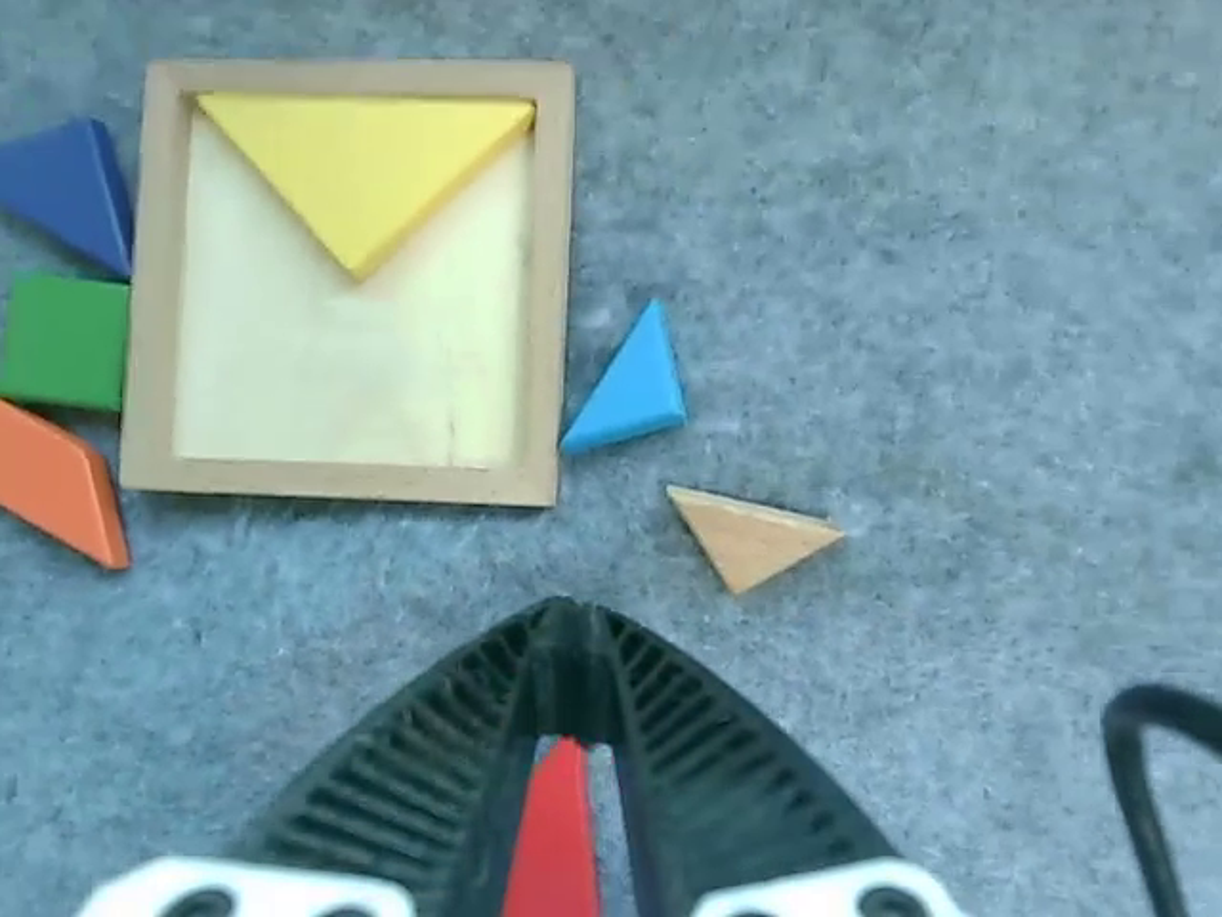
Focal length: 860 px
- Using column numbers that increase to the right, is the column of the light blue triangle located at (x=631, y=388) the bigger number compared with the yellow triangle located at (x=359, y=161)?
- yes
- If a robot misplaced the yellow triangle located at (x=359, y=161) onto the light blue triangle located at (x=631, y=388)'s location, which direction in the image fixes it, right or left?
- left
